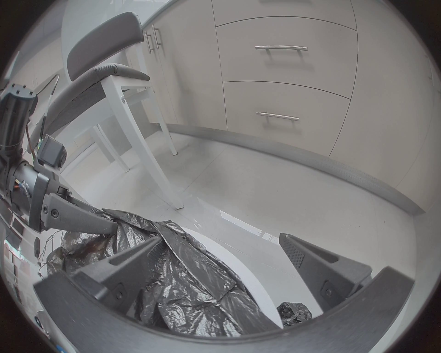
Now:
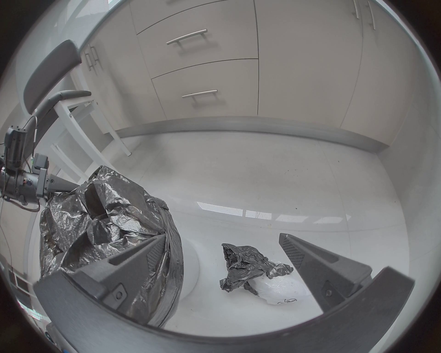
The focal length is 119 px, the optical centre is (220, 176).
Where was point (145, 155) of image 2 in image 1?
[193, 160]
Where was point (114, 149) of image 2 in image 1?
[157, 142]
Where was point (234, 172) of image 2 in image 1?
[294, 214]
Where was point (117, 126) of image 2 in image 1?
[168, 120]
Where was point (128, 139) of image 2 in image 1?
[175, 136]
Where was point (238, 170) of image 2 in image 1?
[298, 212]
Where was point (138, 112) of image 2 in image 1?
[197, 112]
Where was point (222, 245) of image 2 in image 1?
[284, 302]
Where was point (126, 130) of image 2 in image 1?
[176, 126]
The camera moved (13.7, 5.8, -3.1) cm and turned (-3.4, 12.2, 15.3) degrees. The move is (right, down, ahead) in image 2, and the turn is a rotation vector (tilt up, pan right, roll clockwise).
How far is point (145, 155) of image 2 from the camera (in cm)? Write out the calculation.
Match in image 1: (193, 160)
Lens distortion: too large to triangulate
Depth ≈ 58.7 cm
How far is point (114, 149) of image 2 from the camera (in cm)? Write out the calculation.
Match in image 1: (157, 142)
Lens distortion: too large to triangulate
Depth ≈ 72.3 cm
